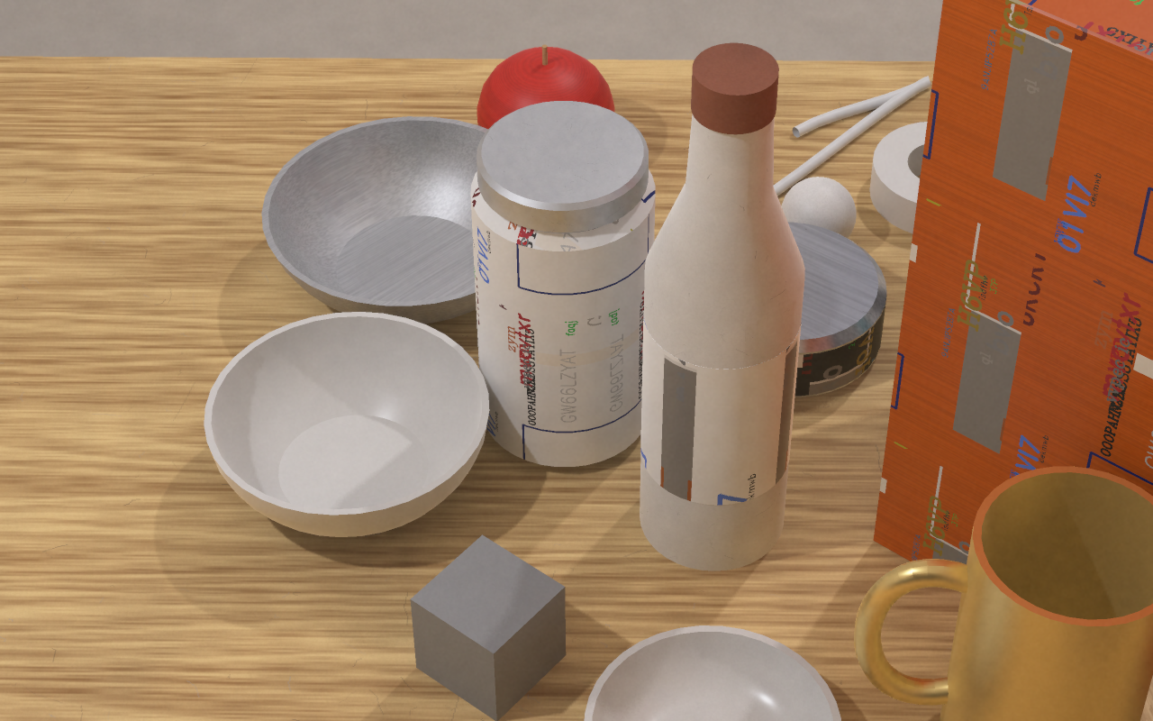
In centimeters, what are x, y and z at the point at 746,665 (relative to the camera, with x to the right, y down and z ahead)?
(6.5, 11.7, 87.8)

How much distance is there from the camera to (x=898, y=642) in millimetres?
901

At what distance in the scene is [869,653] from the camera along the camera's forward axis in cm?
82.9

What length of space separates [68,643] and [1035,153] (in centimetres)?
42.2

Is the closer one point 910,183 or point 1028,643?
point 1028,643

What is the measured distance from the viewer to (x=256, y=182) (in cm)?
110.6

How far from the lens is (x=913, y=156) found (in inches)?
43.10

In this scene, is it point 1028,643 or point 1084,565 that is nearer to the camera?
point 1028,643

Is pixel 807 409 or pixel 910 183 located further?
pixel 910 183

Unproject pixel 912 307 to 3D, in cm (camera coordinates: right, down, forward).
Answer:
(12.4, -2.0, 84.4)

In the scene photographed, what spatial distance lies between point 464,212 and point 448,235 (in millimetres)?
15

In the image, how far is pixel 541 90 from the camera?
1063 millimetres

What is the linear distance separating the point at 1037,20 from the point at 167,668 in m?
0.418

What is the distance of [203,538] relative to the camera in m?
0.942

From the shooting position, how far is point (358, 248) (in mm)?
1065

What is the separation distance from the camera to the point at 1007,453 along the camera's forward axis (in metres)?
0.855

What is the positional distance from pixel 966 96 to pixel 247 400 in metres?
0.352
